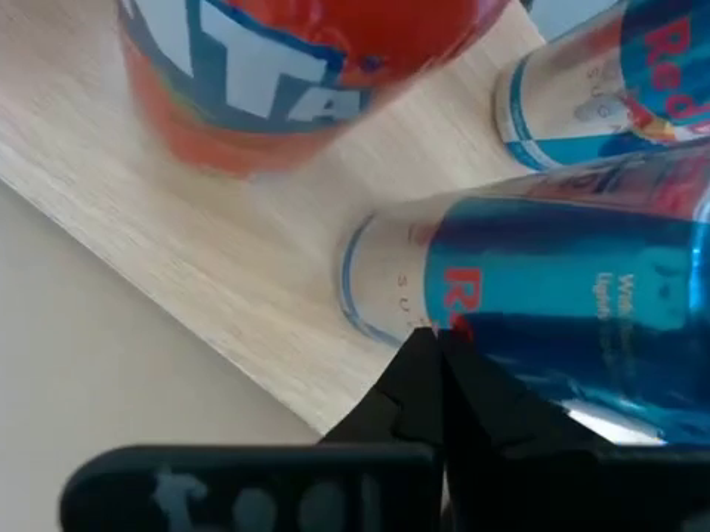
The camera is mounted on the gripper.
Locate the board with one point.
[207, 253]
Find a slim blue can and give the pixel.
[607, 296]
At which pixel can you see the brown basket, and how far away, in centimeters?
I can't see the brown basket here.
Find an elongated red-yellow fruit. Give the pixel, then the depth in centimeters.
I can't answer that: there isn't an elongated red-yellow fruit in the photo.
Give a pixel on the red can, and its distance along the optical axis in centimeters.
[281, 74], 7.2 cm
